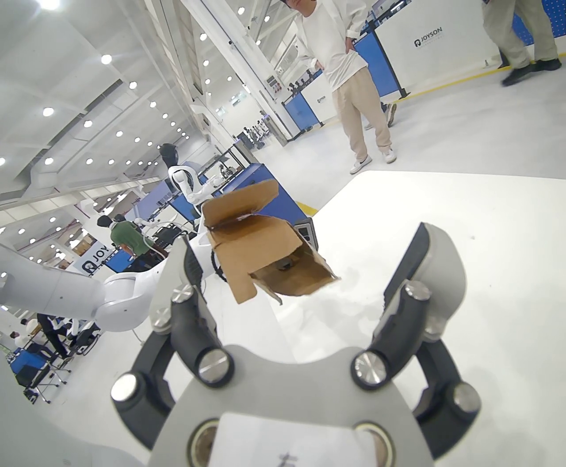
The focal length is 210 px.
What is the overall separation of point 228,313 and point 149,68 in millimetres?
5692

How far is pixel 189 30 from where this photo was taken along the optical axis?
14.978 ft

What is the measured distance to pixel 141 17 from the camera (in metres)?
3.452

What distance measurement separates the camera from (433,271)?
78 mm

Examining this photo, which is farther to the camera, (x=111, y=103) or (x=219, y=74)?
(x=219, y=74)

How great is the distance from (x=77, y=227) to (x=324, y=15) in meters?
7.058

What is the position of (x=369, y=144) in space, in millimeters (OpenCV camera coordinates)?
(1013, -934, 2646)

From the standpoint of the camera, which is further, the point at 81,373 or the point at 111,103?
the point at 111,103

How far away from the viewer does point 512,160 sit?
1.192m

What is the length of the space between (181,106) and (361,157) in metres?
6.126

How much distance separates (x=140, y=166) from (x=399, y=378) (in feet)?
24.871

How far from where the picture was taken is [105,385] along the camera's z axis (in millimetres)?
2384

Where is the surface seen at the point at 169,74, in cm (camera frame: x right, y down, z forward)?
(-307.2, -371.5, 519.2)

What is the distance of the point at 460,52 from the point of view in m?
2.335

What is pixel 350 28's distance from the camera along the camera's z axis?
1575 mm

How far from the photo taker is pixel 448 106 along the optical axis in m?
2.186

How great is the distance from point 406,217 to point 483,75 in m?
2.959

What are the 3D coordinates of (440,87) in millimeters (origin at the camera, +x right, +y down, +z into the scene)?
(1978, -1731, 2699)

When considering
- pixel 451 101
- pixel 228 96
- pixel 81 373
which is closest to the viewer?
pixel 451 101

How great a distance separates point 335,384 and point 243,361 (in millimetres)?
26

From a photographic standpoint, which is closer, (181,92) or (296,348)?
(296,348)

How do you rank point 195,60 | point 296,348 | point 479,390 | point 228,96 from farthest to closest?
point 228,96, point 195,60, point 296,348, point 479,390

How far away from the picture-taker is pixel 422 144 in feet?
6.358
